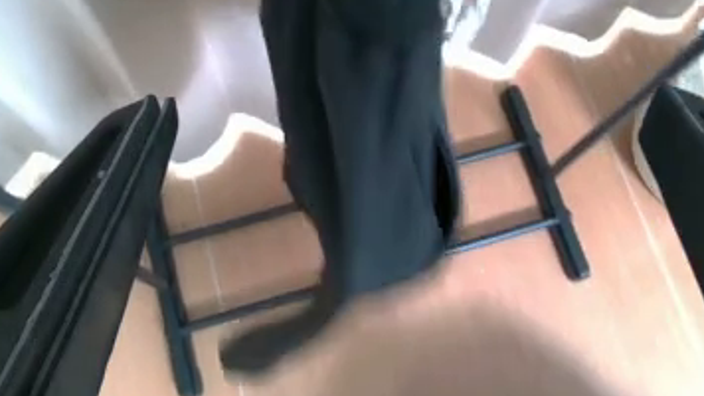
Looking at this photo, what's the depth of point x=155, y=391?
Looks like 48 in.
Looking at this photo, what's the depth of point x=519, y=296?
Looks like 49 in.
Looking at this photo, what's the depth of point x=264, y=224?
Looks like 50 in.
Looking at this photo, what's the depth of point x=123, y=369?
Looks like 48 in.
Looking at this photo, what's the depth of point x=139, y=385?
Looks like 48 in.
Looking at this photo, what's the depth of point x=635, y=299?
Looks like 49 in.
